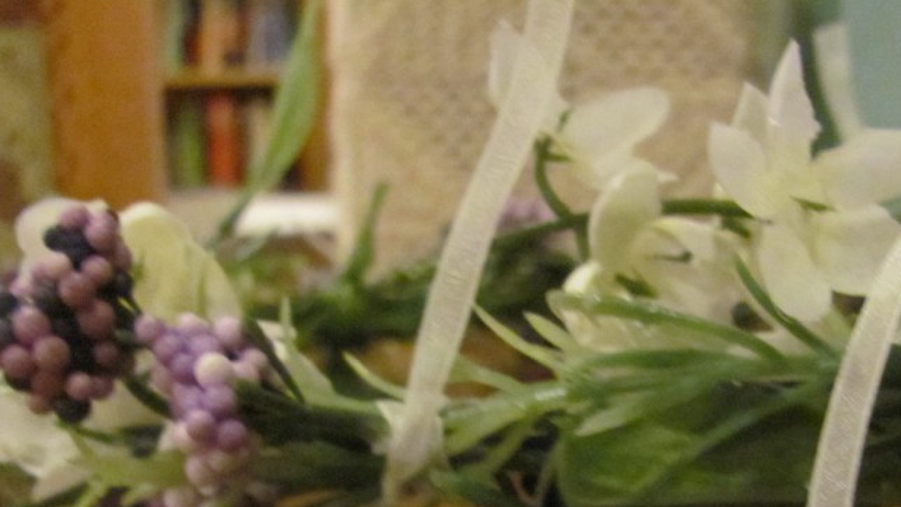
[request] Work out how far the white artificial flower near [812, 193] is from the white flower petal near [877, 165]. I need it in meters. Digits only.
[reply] 0.009
